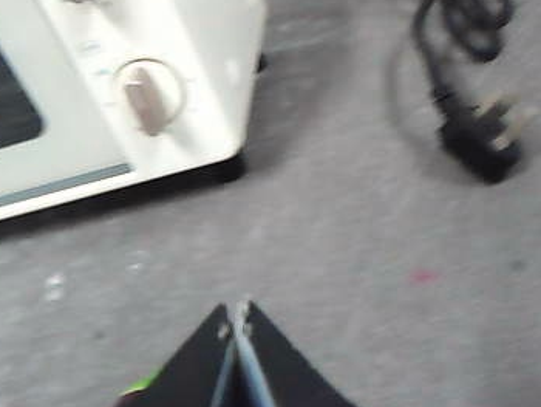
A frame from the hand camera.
Measured from the camera, the closer of the point at 367,37 and the point at 184,242 is the point at 184,242.
The straight-line distance between the point at 184,242 and the point at 367,37 is 22.4 cm.
Of the point at 484,220 and the point at 484,339, the more remote from the camera is the point at 484,220.
The estimated depth of the point at 71,276 from the camera is 39.2 cm.
Along the camera's viewing axis, the point at 186,263 is 36.6 cm out.
